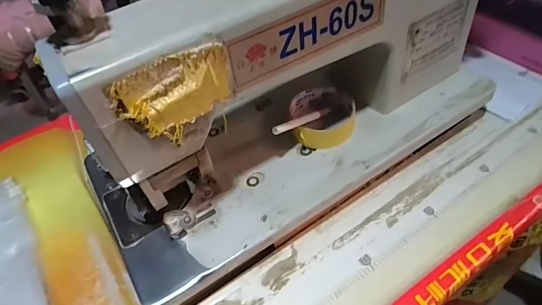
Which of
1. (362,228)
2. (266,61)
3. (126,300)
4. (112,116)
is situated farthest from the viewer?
(362,228)

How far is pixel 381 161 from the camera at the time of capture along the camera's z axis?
42.5cm

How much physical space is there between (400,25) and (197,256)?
0.317 m

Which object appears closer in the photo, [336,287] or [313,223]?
[336,287]

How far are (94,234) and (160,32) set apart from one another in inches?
10.11

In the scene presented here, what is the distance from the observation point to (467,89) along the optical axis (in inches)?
19.29

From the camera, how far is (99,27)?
0.907ft

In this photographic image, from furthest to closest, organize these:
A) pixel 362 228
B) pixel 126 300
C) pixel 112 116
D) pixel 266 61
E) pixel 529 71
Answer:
pixel 529 71 → pixel 362 228 → pixel 126 300 → pixel 266 61 → pixel 112 116

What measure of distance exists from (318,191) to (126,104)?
0.223m

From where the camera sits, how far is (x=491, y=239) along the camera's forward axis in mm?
406

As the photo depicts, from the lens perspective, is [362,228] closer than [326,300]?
No

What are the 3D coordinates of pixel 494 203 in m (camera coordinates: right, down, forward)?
(0.262, 0.060, 0.436)

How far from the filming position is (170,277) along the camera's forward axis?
0.362 m

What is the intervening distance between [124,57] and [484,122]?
488 millimetres

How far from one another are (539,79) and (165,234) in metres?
0.592

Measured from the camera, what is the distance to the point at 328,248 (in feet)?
1.379

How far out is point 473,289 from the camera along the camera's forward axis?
0.826m

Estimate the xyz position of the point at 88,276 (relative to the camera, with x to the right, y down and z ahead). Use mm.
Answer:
(-190, 129, 387)

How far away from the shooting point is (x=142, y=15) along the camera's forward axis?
0.969 ft

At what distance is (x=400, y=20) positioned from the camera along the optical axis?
384mm

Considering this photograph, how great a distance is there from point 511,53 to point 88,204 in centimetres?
66.0

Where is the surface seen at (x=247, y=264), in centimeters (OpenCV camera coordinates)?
(-2.6, 12.5, 41.6)

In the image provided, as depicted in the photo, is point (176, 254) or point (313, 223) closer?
point (176, 254)
